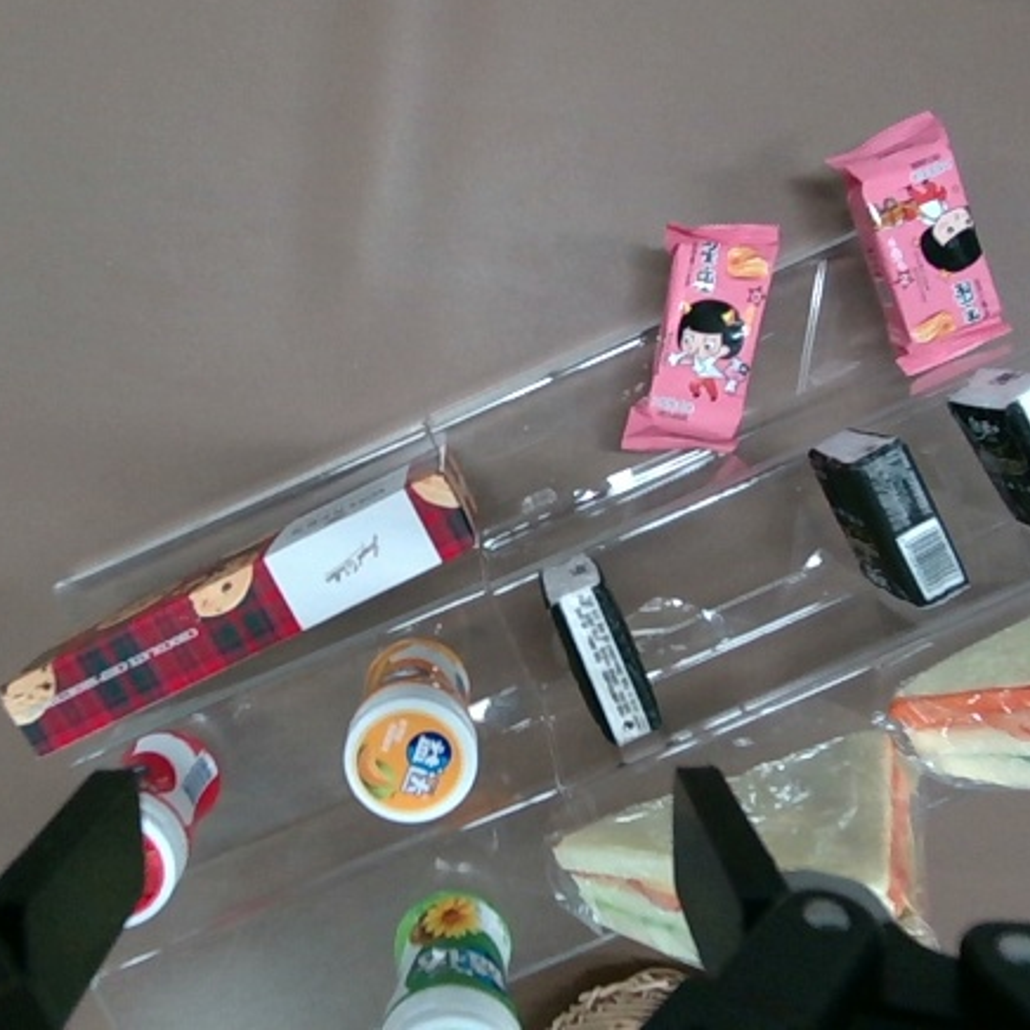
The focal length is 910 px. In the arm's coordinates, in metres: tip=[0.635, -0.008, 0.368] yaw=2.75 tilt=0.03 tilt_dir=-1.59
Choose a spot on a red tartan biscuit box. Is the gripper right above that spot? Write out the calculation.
Red tartan biscuit box: at (402, 523)
Going straight down, the gripper lands at: (461, 520)
Offset right in the image ≈ -0.027 m
Offset up in the image ≈ 0.000 m
Image right, in the arm's axes = (cos(yaw), sin(yaw)) = (cos(2.75), sin(2.75)) = (-0.924, 0.382)
Image up, in the arm's axes = (-sin(yaw), cos(yaw)) = (-0.382, -0.924)
Move = offset right · image right + offset up · image up = -0.027 · (-0.924, 0.382) + 0.000 · (-0.382, -0.924) = (0.025, -0.010) m
Target = tip + move = (0.635, -0.008) + (0.025, -0.010) = (0.660, -0.018) m
Distance to move = √(0.025² + (-0.010)²) = 0.027 m
Lined up (within 0.02 m)? 0.027 ≥ 0.02, so no
